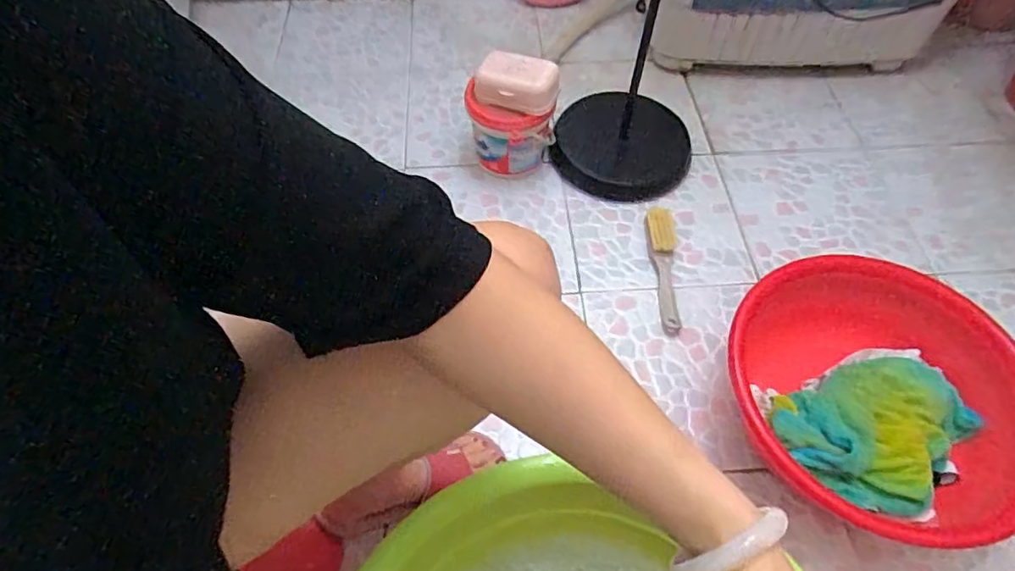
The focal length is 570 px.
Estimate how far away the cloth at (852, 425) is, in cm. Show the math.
Opposite edges: (764, 422), (984, 422)
Physical size across the line of sight ≈ 28.7 cm
Size in pixels = 984 - 764 = 220 px
Depth = focal length * physical size / size in pixels = 570 * 28.7 / 220 = 74.4 cm
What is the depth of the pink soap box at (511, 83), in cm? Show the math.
Opposite edges: (475, 71), (558, 92)
Physical size across the line of sight ≈ 14.4 cm
Size in pixels = sqrt((558 - 475)^2 + (92 - 71)^2) = 86 px
Depth = focal length * physical size / size in pixels = 570 * 14.4 / 86 = 95.4 cm
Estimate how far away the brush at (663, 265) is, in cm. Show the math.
Opposite edges: (657, 206), (674, 335)
Physical size across the line of sight ≈ 21.5 cm
Size in pixels = sqrt((674 - 657)^2 + (335 - 206)^2) = 130 px
Depth = focal length * physical size / size in pixels = 570 * 21.5 / 130 = 94.3 cm
